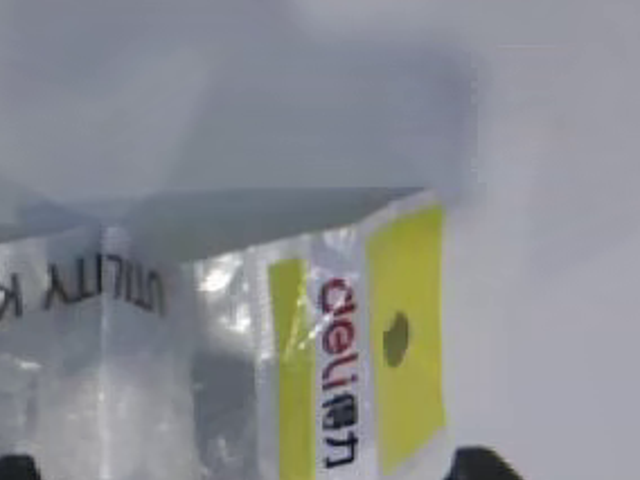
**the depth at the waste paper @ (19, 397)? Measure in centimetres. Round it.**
14 cm.

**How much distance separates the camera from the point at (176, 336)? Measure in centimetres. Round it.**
13 cm.

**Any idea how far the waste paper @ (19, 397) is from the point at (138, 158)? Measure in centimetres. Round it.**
3 cm.

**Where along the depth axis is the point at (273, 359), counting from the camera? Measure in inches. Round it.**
5 in.

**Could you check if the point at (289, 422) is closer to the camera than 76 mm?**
No.

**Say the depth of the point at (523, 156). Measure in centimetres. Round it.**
16 cm.

